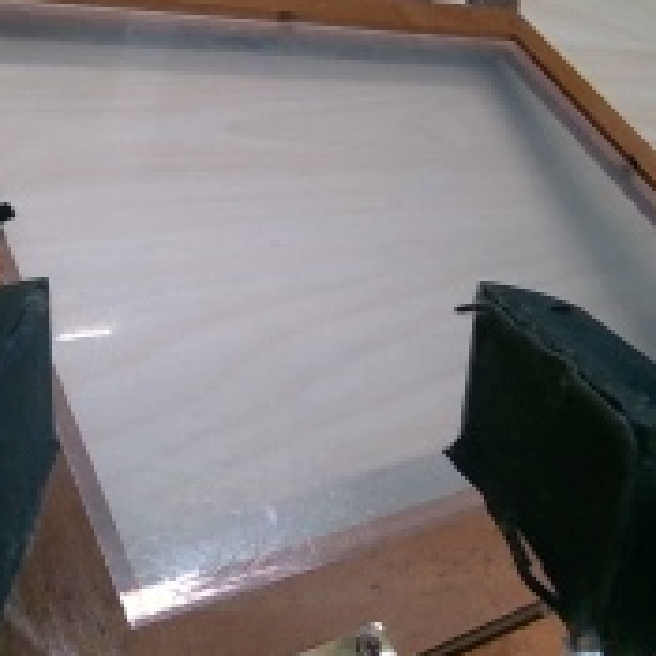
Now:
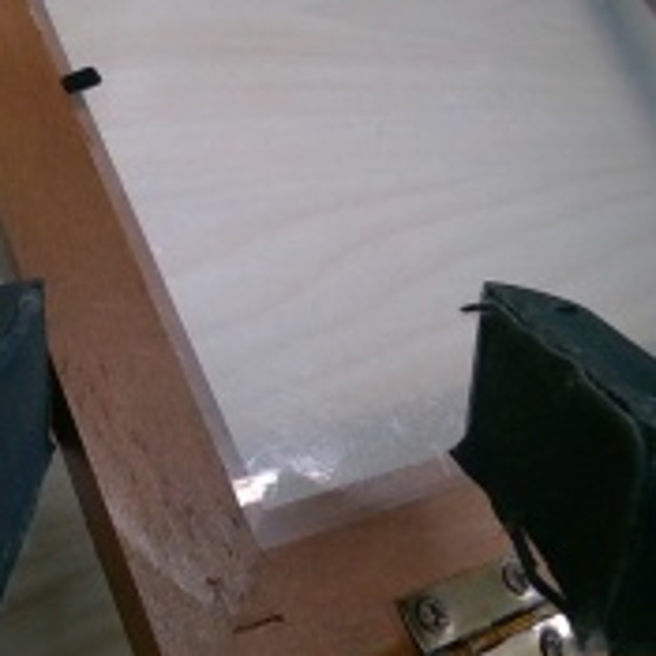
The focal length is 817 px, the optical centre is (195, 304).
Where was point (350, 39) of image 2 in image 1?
[268, 152]
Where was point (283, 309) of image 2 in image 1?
[197, 404]
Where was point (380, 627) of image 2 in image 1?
out of view
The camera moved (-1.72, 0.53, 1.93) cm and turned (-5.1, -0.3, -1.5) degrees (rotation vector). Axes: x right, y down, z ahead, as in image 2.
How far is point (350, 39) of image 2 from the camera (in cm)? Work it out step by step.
Same point in image 1: (268, 152)
Lens distortion: small
With the camera's turn undone = (268, 152) rotated by (5.1, 0.3, 1.5) degrees = (279, 77)
Shift in x = 279 − 350 = -71 px
Pixels from centre = 279 − 195 = 84 px
Depth = (focal length × move right − pixels from centre × move ahead) ÷ shift = (817 × (-1.72) − 84 × 1.93) ÷ (-71) = (-1405.24 − 162.12) ÷ (-71) = -1567.36 ÷ (-71) = 22.1 cm
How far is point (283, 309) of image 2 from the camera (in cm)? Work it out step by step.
Same point in image 1: (197, 404)
Lens distortion: small
With the camera's turn undone = (197, 404) rotated by (5.1, 0.3, 1.5) degrees = (200, 331)
Shift in x = 200 − 283 = -83 px
Pixels from centre = 200 − 195 = 5 px
Depth = (focal length × move right − pixels from centre × move ahead) ÷ shift = (817 × (-1.72) − 5 × 1.93) ÷ (-83) = (-1405.24 − 9.65) ÷ (-83) = -1414.89 ÷ (-83) = 17.0 cm
